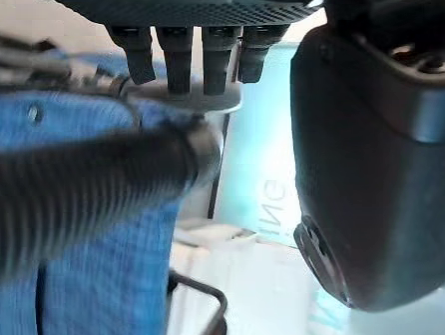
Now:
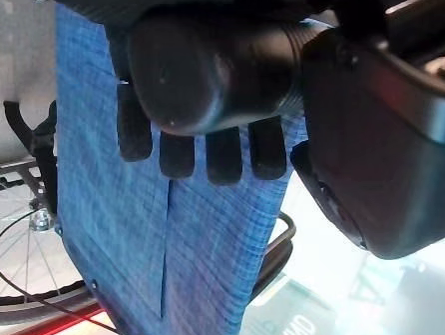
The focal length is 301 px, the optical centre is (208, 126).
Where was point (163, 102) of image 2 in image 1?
moved
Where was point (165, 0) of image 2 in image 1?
on the gripper
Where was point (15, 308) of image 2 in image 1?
out of view
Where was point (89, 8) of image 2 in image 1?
on the gripper
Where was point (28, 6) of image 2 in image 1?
out of view
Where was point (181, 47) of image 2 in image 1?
moved
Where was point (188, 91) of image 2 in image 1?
moved
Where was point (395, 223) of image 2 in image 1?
on the gripper
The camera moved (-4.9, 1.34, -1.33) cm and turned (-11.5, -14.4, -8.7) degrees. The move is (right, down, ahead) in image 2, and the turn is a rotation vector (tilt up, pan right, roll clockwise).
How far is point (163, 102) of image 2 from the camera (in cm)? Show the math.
Match in image 1: it moved, so can't triangulate
Depth by eye: about 7.4 cm
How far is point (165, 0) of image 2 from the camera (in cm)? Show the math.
Match in image 1: it moves with the camera, so can't triangulate
Depth by eye: about 6.5 cm
